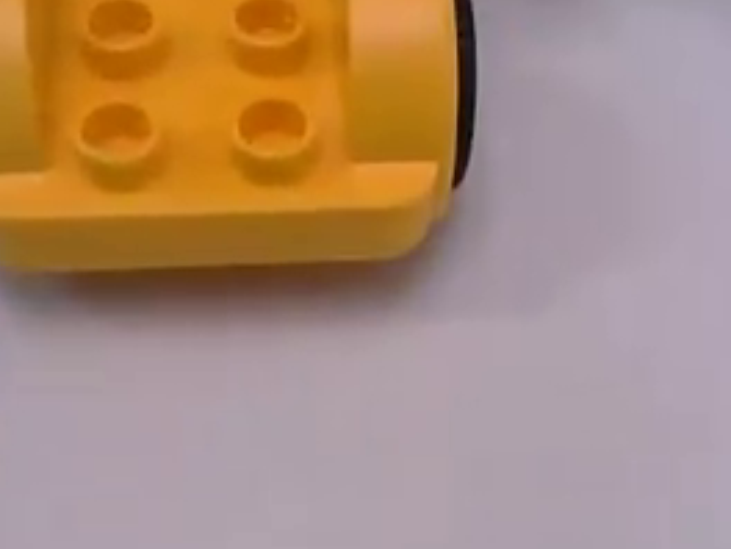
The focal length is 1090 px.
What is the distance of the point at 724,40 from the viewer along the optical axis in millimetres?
164

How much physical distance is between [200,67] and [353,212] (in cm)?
2.5

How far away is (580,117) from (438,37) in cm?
4.0

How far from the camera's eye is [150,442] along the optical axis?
120 mm

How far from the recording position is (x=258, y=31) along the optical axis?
129 mm

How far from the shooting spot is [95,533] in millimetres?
113

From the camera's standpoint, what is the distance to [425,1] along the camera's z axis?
0.121 meters

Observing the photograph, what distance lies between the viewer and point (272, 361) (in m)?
0.127

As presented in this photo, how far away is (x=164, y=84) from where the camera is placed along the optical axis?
123mm

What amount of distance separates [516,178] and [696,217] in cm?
2.4

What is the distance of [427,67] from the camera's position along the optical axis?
119 millimetres

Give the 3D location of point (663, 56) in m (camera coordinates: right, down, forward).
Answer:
(0.043, -0.031, 0.161)

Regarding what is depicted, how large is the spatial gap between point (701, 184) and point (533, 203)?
23 mm

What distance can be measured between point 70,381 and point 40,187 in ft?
0.076

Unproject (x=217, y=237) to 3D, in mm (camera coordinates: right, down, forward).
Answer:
(-16, -4, 119)

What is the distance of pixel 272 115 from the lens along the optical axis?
0.393 feet

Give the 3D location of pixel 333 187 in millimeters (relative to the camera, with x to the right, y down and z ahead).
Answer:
(-3, -9, 118)

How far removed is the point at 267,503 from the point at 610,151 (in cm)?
6.8
